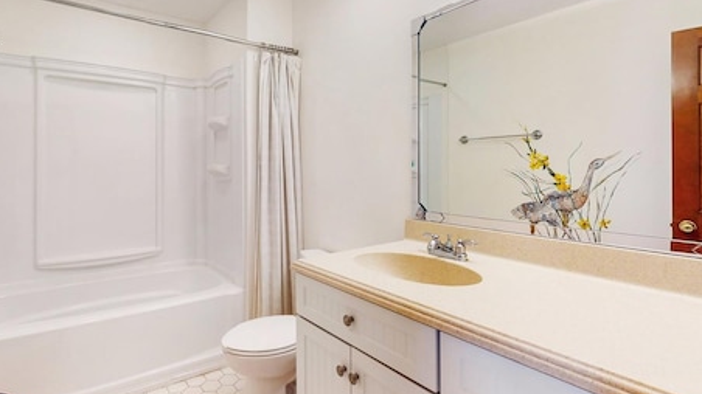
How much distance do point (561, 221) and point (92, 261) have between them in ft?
8.84

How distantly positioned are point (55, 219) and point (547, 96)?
281cm

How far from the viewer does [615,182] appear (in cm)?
119

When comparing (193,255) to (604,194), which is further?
(193,255)

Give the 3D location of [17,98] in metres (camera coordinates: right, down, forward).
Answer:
(-2.13, -0.63, 1.93)

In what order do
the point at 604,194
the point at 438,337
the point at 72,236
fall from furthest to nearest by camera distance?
the point at 72,236 > the point at 604,194 > the point at 438,337

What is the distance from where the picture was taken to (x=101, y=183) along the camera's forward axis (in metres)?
2.31

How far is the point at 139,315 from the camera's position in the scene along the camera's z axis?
1852 millimetres

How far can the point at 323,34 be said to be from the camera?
2.07 metres

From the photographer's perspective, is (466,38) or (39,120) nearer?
(466,38)

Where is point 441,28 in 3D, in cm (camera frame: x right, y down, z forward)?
(36, -72, 154)

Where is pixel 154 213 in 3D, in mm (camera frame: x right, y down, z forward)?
(-1526, 123, 2572)

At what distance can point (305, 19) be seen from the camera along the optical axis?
2.19m

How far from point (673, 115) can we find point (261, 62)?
5.97 ft

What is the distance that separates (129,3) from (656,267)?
3022 millimetres

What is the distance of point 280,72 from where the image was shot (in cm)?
215

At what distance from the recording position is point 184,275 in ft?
8.90

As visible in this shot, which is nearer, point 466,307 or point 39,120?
point 466,307

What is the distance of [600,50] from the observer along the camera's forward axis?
3.83ft

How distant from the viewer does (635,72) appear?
1.11 metres

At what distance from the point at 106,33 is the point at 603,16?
2.75 metres

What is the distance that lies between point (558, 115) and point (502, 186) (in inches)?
11.8

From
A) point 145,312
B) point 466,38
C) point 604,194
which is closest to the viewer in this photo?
point 604,194
